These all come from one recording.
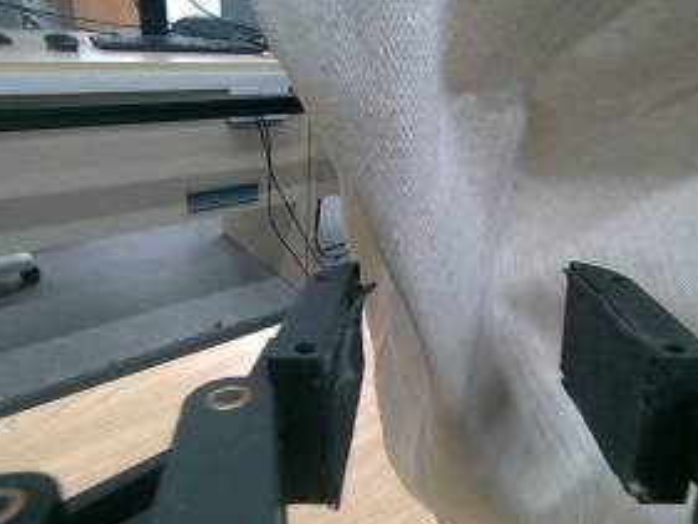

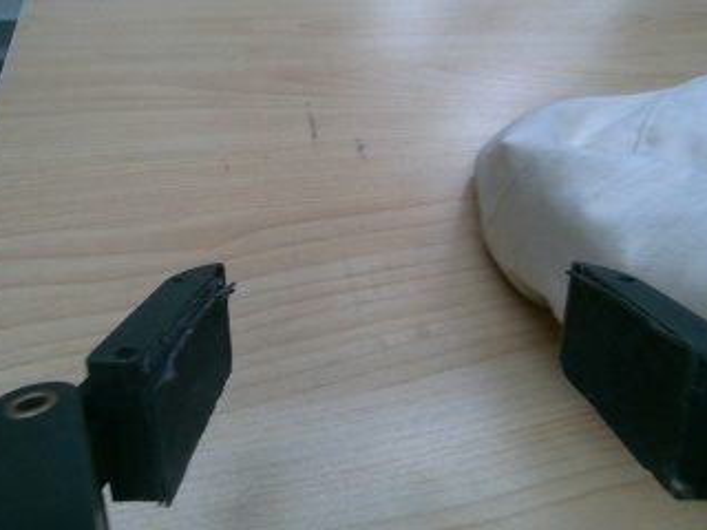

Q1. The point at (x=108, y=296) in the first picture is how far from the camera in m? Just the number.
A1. 1.75

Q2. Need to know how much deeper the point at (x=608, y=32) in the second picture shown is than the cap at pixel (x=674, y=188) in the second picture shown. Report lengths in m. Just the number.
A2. 0.16

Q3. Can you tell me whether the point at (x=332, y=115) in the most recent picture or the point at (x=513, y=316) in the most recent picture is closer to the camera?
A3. point at (x=513, y=316) in the most recent picture

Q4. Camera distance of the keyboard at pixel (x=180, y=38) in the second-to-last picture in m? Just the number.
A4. 1.66

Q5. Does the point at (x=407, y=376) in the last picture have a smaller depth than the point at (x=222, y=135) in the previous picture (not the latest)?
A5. yes

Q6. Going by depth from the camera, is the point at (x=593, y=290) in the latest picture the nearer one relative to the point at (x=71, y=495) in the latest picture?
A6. no

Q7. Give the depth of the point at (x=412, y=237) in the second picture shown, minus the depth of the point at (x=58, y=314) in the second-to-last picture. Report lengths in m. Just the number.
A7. -1.45

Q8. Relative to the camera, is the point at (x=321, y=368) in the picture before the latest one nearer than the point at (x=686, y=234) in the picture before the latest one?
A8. yes

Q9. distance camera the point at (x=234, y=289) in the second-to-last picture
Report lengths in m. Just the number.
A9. 1.84

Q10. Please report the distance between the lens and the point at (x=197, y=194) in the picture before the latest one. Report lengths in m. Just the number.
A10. 1.52

